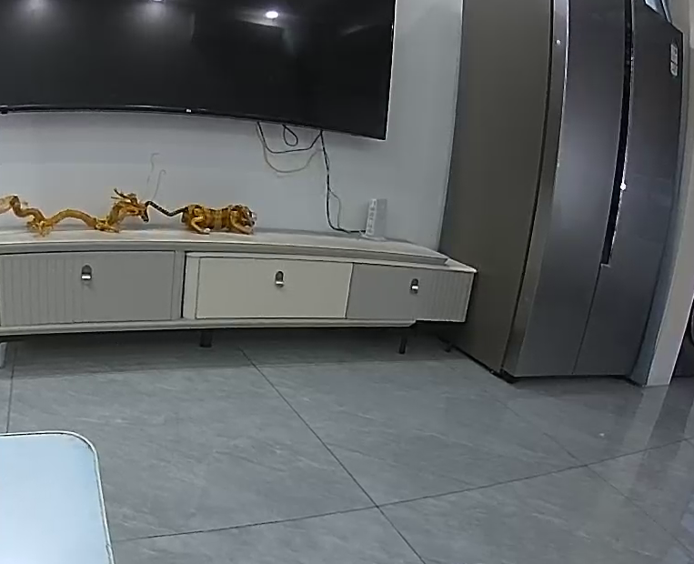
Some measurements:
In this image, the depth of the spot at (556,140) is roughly 1.98 m.
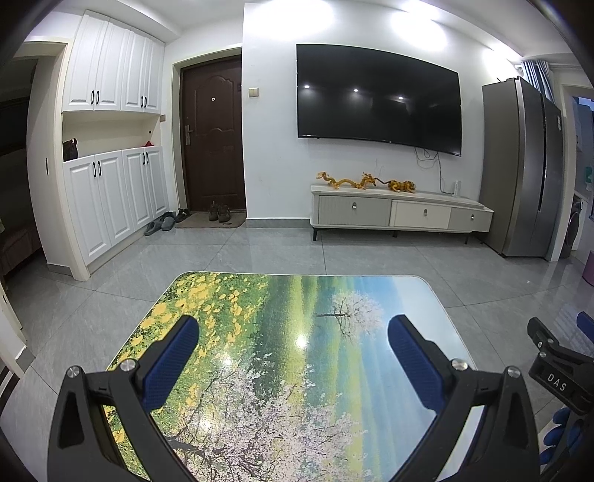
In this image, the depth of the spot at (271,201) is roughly 2.06 m.
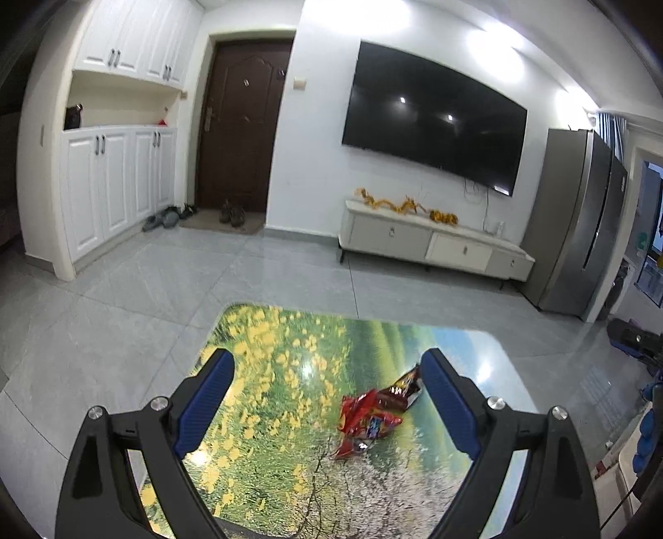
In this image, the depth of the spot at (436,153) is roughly 1.66 m.
